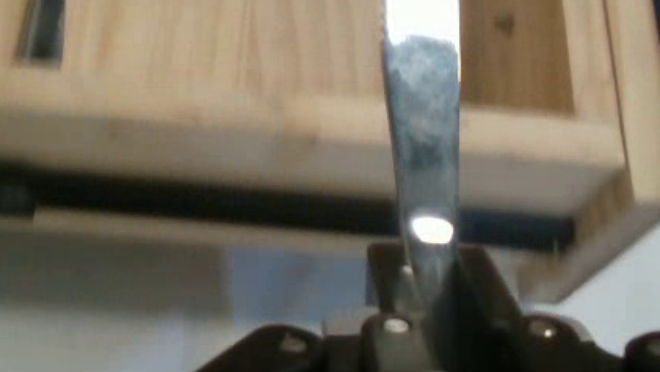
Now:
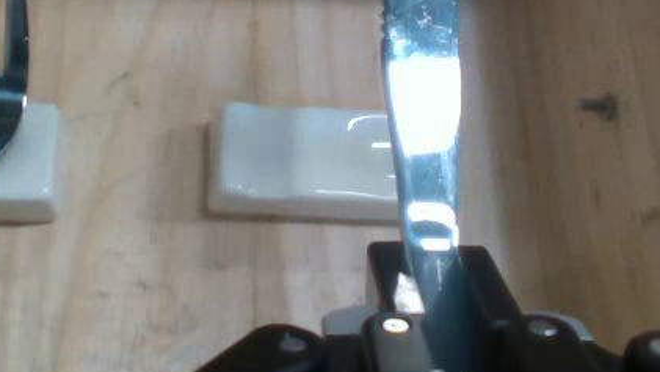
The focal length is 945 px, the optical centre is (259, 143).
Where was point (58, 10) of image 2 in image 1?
out of view
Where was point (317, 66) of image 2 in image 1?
out of view
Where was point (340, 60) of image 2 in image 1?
out of view
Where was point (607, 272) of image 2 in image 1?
out of view
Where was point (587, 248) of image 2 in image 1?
out of view
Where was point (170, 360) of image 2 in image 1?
out of view
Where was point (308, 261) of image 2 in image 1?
out of view
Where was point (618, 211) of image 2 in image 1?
out of view
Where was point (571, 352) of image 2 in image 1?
on the gripper
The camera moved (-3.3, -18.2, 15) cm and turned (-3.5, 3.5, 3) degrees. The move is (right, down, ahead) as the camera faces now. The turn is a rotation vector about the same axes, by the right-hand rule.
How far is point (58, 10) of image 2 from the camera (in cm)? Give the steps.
Same point in image 1: out of view, so can't triangulate
Estimated depth ≈ 32.0 cm
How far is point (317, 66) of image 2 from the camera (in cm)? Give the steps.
Same point in image 1: out of view, so can't triangulate
Estimated depth ≈ 32.4 cm
